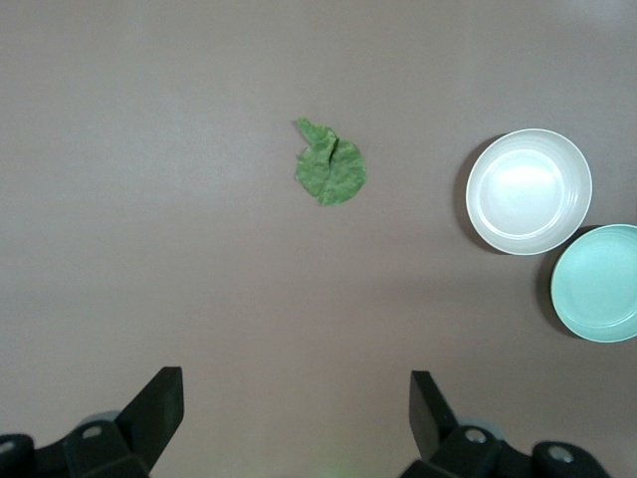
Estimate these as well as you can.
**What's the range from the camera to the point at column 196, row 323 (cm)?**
66.5 cm

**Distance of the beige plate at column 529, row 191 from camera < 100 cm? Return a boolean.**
true

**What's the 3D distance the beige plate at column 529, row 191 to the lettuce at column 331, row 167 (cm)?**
32.0 cm

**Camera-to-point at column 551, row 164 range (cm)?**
61.1 cm

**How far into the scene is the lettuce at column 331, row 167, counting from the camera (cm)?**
62.1 cm

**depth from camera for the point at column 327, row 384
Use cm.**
67.9 cm

